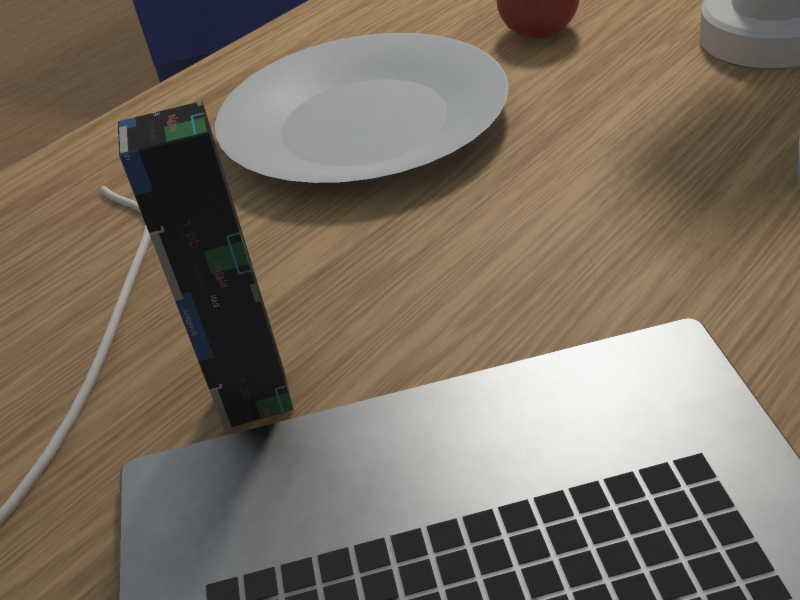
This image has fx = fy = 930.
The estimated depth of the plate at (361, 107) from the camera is 83 cm.
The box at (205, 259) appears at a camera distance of 48 cm.
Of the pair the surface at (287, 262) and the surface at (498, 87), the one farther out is the surface at (498, 87).
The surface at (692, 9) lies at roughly 90 cm from the camera.
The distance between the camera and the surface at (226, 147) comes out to 77 cm.
